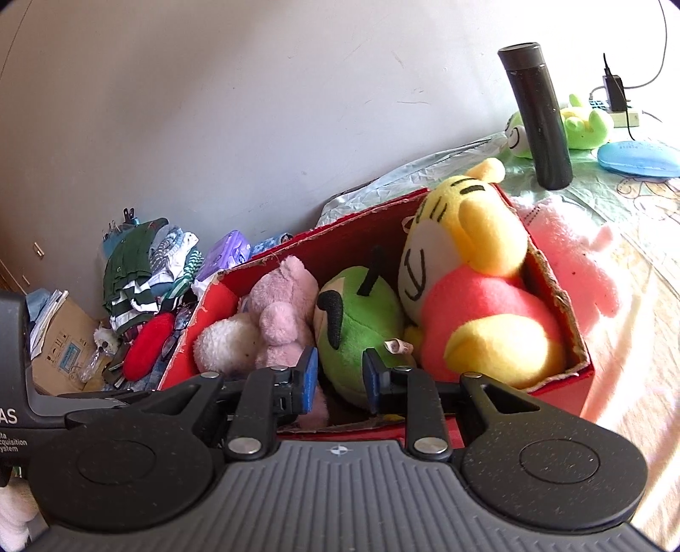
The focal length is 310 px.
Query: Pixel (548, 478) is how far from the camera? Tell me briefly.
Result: Looks like 40 mm.
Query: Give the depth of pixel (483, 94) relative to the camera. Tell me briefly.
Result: 501 mm, roughly.
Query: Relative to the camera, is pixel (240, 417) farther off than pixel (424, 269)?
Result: no
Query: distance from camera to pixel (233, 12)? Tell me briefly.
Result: Approximately 444 mm.
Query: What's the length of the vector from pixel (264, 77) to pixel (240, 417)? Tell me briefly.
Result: ~660 mm
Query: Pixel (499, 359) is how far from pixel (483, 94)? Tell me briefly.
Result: It's about 597 mm.
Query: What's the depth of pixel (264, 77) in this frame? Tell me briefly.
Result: I'd estimate 541 mm.
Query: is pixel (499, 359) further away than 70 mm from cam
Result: yes
